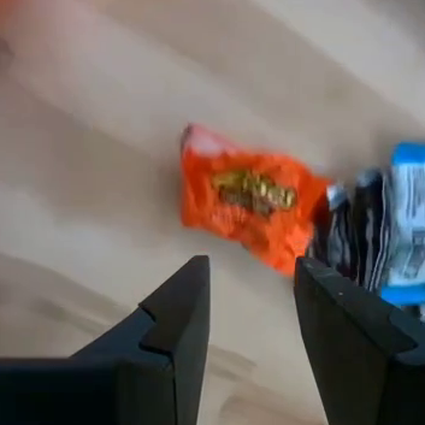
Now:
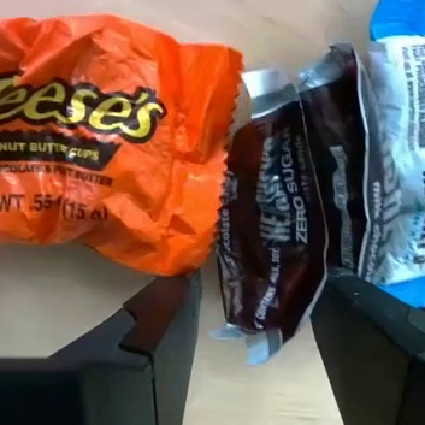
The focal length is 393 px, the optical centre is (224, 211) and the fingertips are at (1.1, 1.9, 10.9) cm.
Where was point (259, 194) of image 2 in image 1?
[328, 238]
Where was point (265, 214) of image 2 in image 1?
[330, 248]
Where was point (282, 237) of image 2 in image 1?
[337, 259]
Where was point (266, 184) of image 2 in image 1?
[332, 234]
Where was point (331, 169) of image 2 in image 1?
[365, 222]
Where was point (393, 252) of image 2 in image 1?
[393, 268]
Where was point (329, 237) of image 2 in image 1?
[360, 259]
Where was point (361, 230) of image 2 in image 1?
[377, 252]
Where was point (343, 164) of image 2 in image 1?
[372, 220]
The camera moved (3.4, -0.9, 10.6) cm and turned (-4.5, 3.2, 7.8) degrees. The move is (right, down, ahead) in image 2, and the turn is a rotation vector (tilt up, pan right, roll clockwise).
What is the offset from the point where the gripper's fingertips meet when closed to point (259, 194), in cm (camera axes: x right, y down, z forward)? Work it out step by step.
Same point in image 1: (328, 238)
Lens distortion: too large to triangulate
Depth: about 9.2 cm
Right of the camera = (x - centre x) * depth / focal length = (259 - 224) * 9.2 / 393 = 0.8 cm
Down from the camera = (y - centre y) * depth / focal length = (194 - 211) * 9.2 / 393 = -0.4 cm
From the fingertips = (right, down, depth) - fingertips = (0.8, -0.4, 9.2) - (1.1, 1.9, 10.9) = (-0.3, -2.3, -1.7) cm
Would closing now pinch that exact spot? no
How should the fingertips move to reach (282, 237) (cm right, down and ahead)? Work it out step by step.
Same point in image 1: (337, 259)
Lens distortion: too large to triangulate
Depth: about 9.4 cm
Right of the camera = (x - centre x) * depth / focal length = (282 - 224) * 9.4 / 393 = 1.4 cm
Down from the camera = (y - centre y) * depth / focal length = (237 - 211) * 9.4 / 393 = 0.6 cm
From the fingertips = (right, down, depth) - fingertips = (1.4, 0.6, 9.4) - (1.1, 1.9, 10.9) = (0.3, -1.3, -1.5) cm
Would closing now pinch that exact spot? maybe
